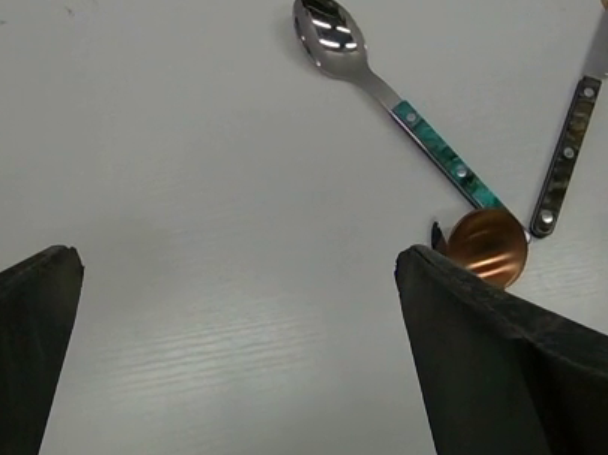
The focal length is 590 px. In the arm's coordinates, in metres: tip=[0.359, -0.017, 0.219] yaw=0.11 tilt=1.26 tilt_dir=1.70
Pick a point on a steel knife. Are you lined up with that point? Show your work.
Steel knife: pixel (593, 90)
Going straight down, the gripper lands at: (272, 344)
Offset right in the picture ≈ 0.210 m
Offset up in the picture ≈ 0.155 m
Picture right, in the arm's axes = (cos(yaw), sin(yaw)) = (cos(0.11), sin(0.11)) = (0.994, 0.110)
Picture up, in the arm's axes = (-sin(yaw), cos(yaw)) = (-0.110, 0.994)
Move = offset right × picture right + offset up × picture up = 0.210 × (0.994, 0.110) + 0.155 × (-0.110, 0.994) = (0.192, 0.177) m
Target = tip + move = (0.359, -0.017) + (0.192, 0.177) = (0.551, 0.160) m
Distance to move = √(0.192² + 0.177²) = 0.261 m
Lined up (within 0.02 m)? 0.261 ≥ 0.02, so no
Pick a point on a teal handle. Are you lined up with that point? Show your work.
Teal handle: pixel (447, 159)
Going straight down, the gripper lands at: (272, 344)
Offset right in the picture ≈ 0.111 m
Offset up in the picture ≈ 0.109 m
Picture right, in the arm's axes = (cos(yaw), sin(yaw)) = (cos(0.11), sin(0.11)) = (0.994, 0.110)
Picture up, in the arm's axes = (-sin(yaw), cos(yaw)) = (-0.110, 0.994)
Move = offset right × picture right + offset up × picture up = 0.111 × (0.994, 0.110) + 0.109 × (-0.110, 0.994) = (0.098, 0.121) m
Target = tip + move = (0.359, -0.017) + (0.098, 0.121) = (0.457, 0.104) m
Distance to move = √(0.098² + 0.121²) = 0.156 m
Lined up (within 0.02 m)? 0.156 ≥ 0.02, so no
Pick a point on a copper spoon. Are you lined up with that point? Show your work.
Copper spoon: pixel (487, 243)
Going straight down, the gripper lands at: (272, 344)
Offset right in the picture ≈ 0.122 m
Offset up in the picture ≈ 0.051 m
Picture right, in the arm's axes = (cos(yaw), sin(yaw)) = (cos(0.11), sin(0.11)) = (0.994, 0.110)
Picture up, in the arm's axes = (-sin(yaw), cos(yaw)) = (-0.110, 0.994)
Move = offset right × picture right + offset up × picture up = 0.122 × (0.994, 0.110) + 0.051 × (-0.110, 0.994) = (0.116, 0.064) m
Target = tip + move = (0.359, -0.017) + (0.116, 0.064) = (0.475, 0.047) m
Distance to move = √(0.116² + 0.064²) = 0.132 m
Lined up (within 0.02 m)? 0.132 ≥ 0.02, so no
